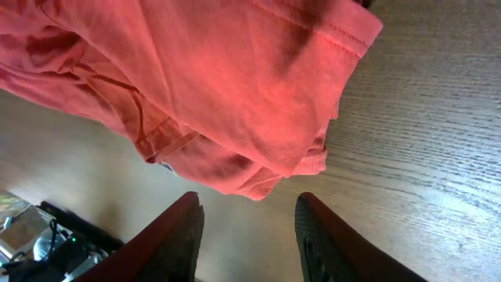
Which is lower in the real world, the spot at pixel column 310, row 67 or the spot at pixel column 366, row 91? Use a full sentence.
The one that's lower is the spot at pixel column 366, row 91.
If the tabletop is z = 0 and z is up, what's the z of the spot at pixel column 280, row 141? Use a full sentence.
Relative to the tabletop, the height of the spot at pixel column 280, row 141 is 4.6 cm.
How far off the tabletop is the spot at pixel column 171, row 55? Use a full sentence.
Relative to the tabletop, the height of the spot at pixel column 171, row 55 is 5.4 cm.
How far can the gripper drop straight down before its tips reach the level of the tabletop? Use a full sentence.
To bring its tips level with the tabletop, the hand must descend 11.1 cm.
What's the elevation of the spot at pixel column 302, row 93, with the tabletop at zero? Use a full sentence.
Relative to the tabletop, the height of the spot at pixel column 302, row 93 is 4.3 cm.
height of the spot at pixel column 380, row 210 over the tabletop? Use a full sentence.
The spot at pixel column 380, row 210 is 0.0 cm above the tabletop.
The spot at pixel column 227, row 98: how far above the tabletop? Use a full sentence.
The spot at pixel column 227, row 98 is 5.2 cm above the tabletop.
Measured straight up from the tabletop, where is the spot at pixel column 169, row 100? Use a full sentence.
Relative to the tabletop, the height of the spot at pixel column 169, row 100 is 5.5 cm.
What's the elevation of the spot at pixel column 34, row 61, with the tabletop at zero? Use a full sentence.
The spot at pixel column 34, row 61 is 4.1 cm above the tabletop.
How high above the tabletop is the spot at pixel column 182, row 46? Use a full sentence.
The spot at pixel column 182, row 46 is 5.3 cm above the tabletop.
